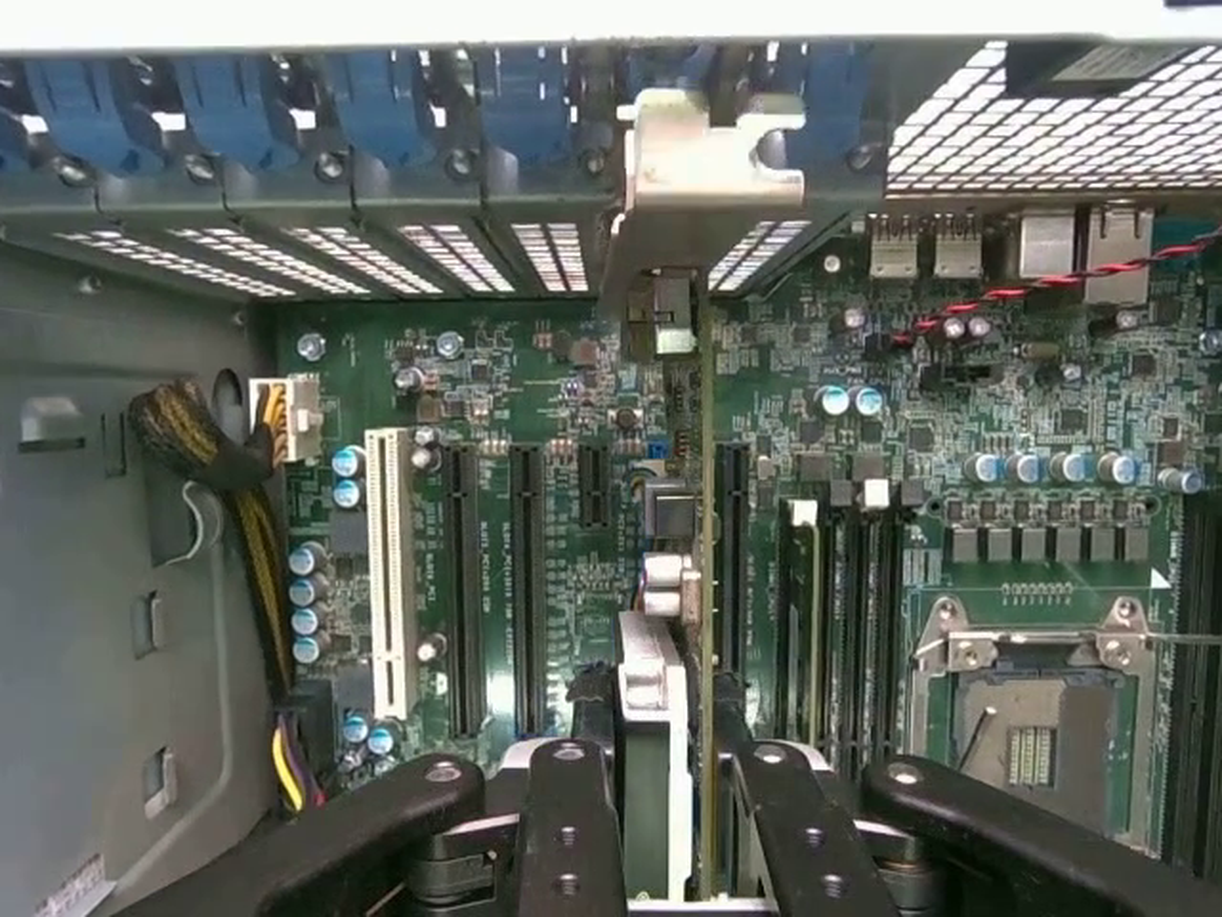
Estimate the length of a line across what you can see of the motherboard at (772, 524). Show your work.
Real size ≈ 27.7 cm
Edge pixels: (288, 488), (1181, 555)
Apparent size = √((1181 − 288)² + (555 − 488)²) = 896 px
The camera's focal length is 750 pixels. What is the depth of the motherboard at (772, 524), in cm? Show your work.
Depth = focal length × real size / apparent size = 750 × 27.7 / 896 = 23.2 cm
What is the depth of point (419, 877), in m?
0.091
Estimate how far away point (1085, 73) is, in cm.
9.1
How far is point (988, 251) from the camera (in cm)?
21.5
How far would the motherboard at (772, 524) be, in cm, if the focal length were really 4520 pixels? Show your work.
Depth = focal length × real size / apparent size = 4520 × 27.7 / 896 = 139.7 cm
